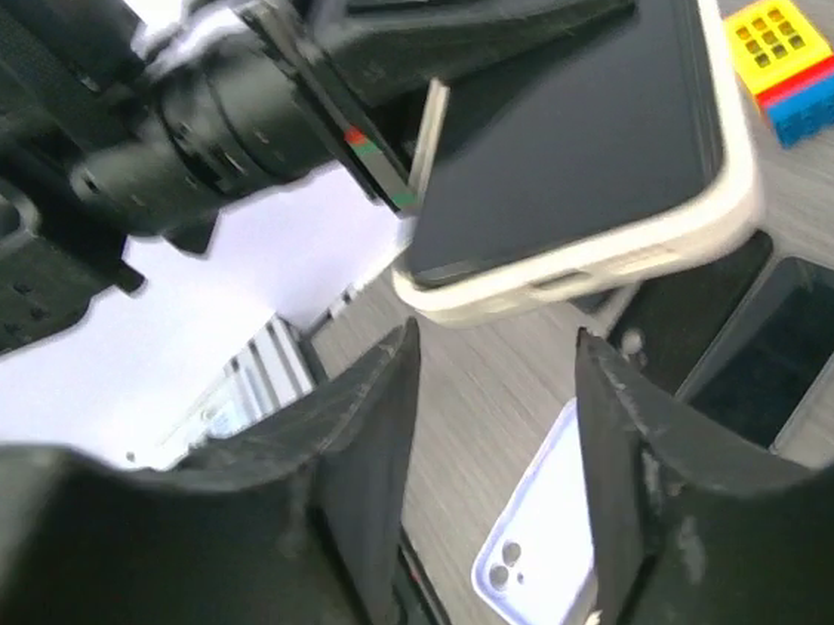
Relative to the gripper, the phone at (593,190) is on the right.
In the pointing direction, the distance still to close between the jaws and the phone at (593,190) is 10 mm.
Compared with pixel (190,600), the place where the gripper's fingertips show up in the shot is higher.
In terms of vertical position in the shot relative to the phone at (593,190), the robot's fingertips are further down.
